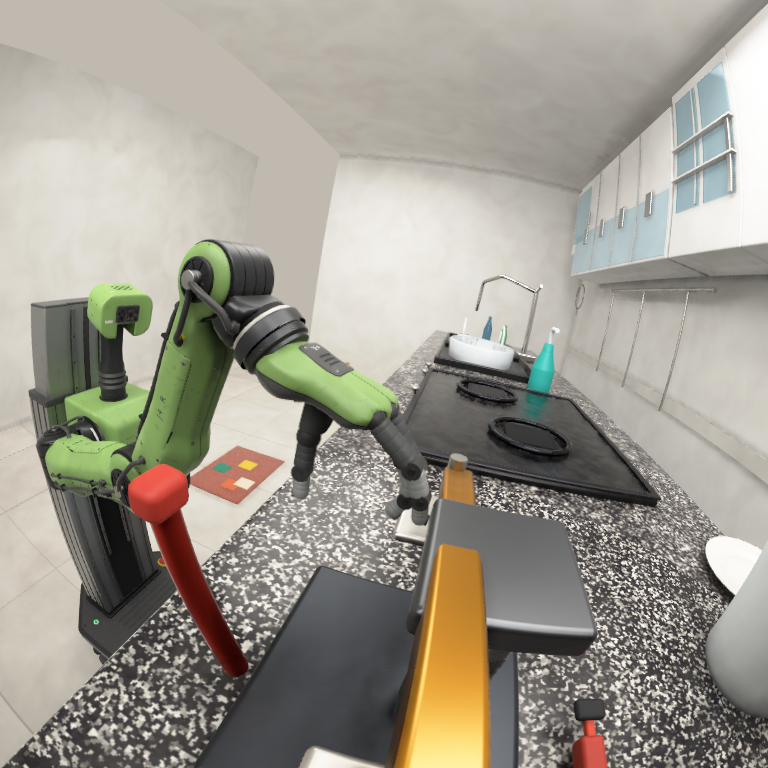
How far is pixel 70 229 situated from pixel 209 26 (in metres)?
1.87

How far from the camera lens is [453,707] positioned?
0.07 metres

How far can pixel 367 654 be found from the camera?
0.890 feet

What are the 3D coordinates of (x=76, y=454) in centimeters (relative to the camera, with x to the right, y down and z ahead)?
(-48.5, 11.1, 42.1)

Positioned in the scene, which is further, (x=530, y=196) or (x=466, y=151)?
(x=530, y=196)

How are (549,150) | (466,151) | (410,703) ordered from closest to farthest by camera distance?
(410,703)
(549,150)
(466,151)

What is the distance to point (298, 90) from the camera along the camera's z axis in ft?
7.26

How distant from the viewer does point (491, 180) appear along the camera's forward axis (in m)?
3.52

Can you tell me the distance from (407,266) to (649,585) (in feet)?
12.92

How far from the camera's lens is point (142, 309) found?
1.920 ft

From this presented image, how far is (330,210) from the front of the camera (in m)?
4.00

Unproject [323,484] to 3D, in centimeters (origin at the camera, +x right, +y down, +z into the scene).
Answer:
(-10.1, 16.7, 58.4)

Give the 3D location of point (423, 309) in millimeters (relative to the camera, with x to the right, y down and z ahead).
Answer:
(448, -844, 4041)

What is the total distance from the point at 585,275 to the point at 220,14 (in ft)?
10.97

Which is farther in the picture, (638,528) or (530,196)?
(530,196)

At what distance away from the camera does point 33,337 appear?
0.53m

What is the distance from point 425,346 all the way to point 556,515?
67.87 inches

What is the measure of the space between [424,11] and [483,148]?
1962 millimetres

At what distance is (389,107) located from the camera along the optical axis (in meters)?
2.42

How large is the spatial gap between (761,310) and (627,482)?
1131 millimetres

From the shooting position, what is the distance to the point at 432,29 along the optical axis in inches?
51.71

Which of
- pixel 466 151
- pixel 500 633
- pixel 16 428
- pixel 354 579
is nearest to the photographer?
pixel 500 633

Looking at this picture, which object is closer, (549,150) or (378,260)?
(549,150)
